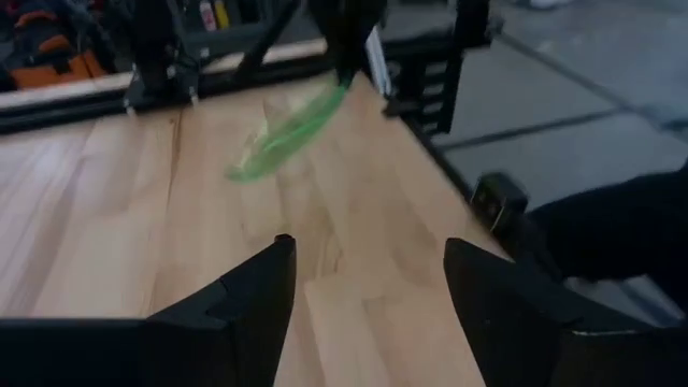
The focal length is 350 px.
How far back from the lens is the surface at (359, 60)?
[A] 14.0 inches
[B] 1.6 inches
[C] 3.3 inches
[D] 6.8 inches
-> [A] 14.0 inches
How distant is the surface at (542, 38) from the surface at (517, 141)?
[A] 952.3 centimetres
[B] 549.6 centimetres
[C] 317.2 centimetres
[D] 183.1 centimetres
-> [D] 183.1 centimetres
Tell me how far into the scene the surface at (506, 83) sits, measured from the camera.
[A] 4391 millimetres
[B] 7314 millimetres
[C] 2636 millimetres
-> [C] 2636 millimetres
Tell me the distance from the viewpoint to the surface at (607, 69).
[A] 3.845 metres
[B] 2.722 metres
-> [B] 2.722 metres
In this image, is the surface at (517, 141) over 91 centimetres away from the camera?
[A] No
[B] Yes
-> [B] Yes
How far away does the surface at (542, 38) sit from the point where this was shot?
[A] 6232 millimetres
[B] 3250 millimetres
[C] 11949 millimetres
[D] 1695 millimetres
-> [B] 3250 millimetres
